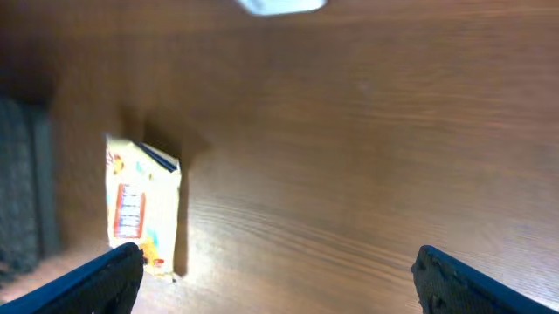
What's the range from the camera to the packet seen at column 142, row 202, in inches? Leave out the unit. 16.8
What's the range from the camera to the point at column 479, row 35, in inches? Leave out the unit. 9.9
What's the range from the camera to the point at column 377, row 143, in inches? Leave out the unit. 11.8
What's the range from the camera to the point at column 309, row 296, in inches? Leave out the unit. 14.0
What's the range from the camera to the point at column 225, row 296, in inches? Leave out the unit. 16.3
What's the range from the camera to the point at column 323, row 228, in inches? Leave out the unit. 13.3
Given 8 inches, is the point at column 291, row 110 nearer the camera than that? No
